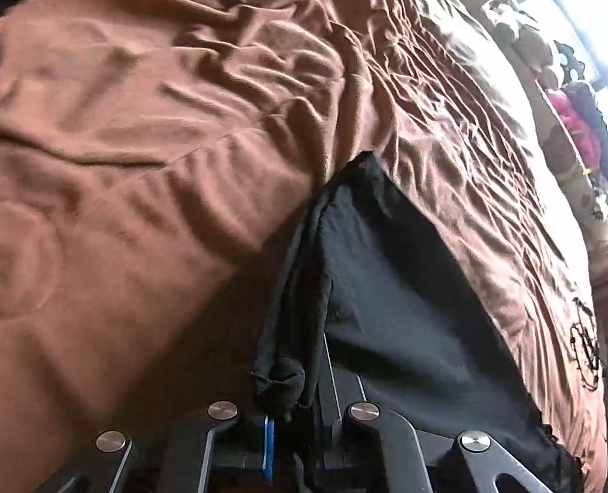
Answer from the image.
What distance is the spot at (507, 118) from the camera at?
Answer:
Around 0.689 m
From this vantage point, how far off is the black pants @ (409, 309)?
Answer:
Around 0.197 m
How far back from the lens is the spot at (209, 150)?
Answer:
Around 0.209 m
How far is the brown bedspread @ (110, 168) from me, looking through this camera?
Answer:
Around 0.161 m
Can you tell how far the spot at (257, 38) is from the camera?
Answer:
Around 0.276 m
Looking at this photo, what's the depth of the spot at (51, 384)?
Answer:
Around 0.106 m
Where along the depth axis is the spot at (591, 241), counting from the camera?
Answer:
Around 1.261 m
